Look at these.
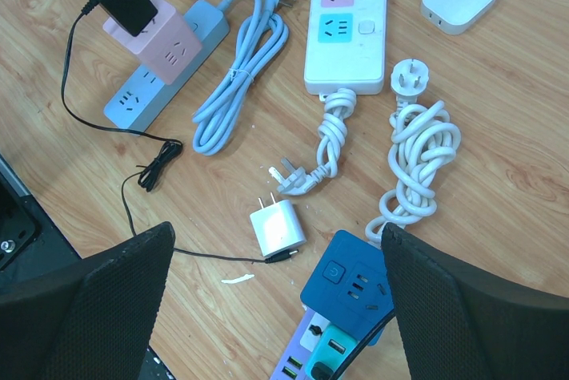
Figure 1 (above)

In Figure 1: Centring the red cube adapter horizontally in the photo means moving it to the right.
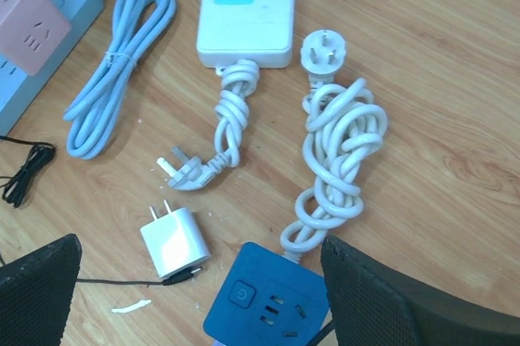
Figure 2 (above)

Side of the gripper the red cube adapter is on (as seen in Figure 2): left
